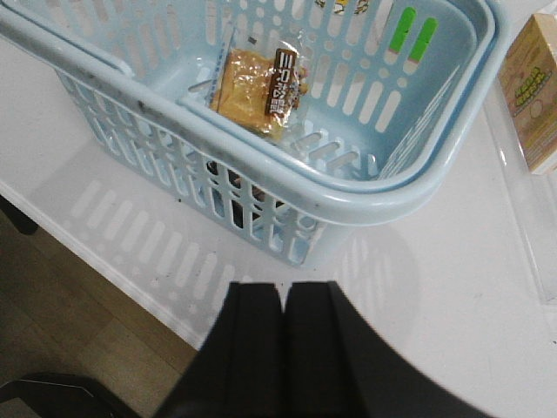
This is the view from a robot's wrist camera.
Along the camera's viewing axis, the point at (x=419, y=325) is 37 centimeters out.
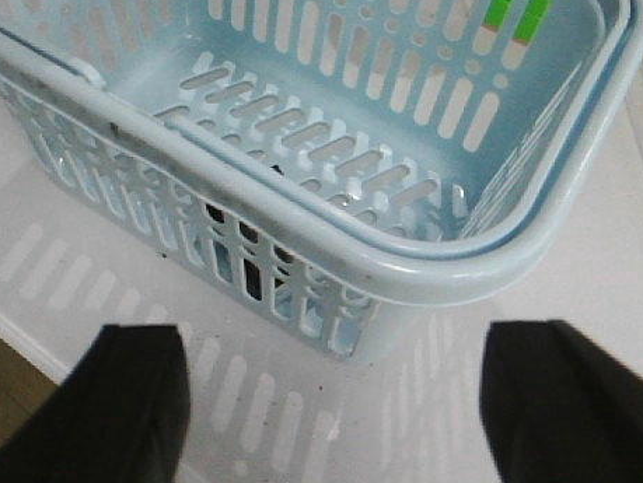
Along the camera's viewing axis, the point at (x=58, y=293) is 41 centimeters out.
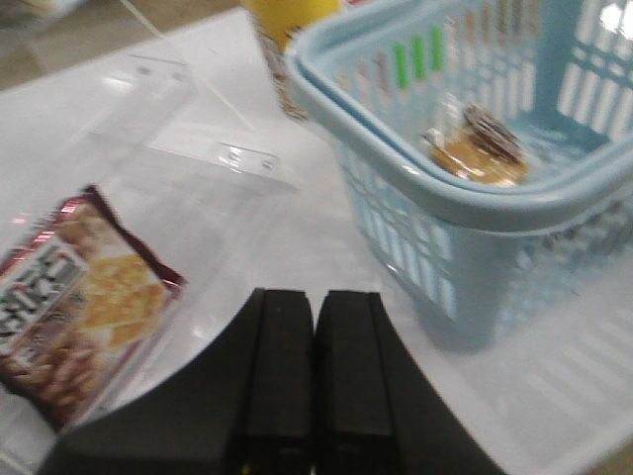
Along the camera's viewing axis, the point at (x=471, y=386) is 36 centimeters out.
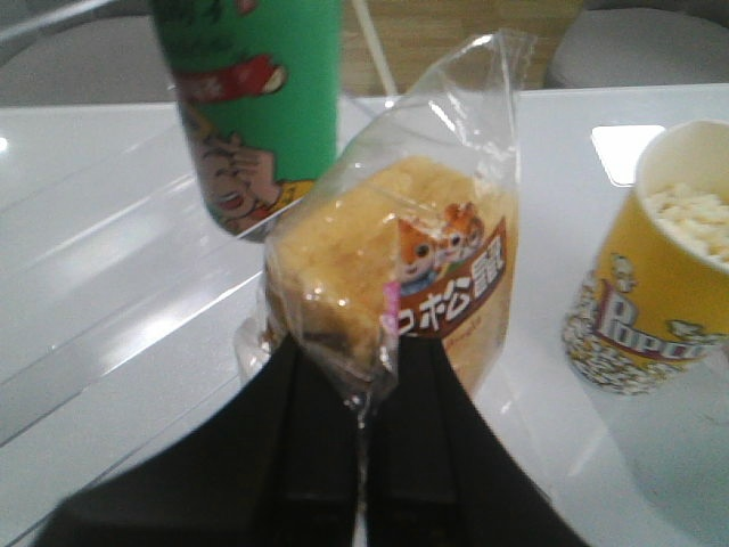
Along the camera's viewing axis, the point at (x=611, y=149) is 58 centimeters out.
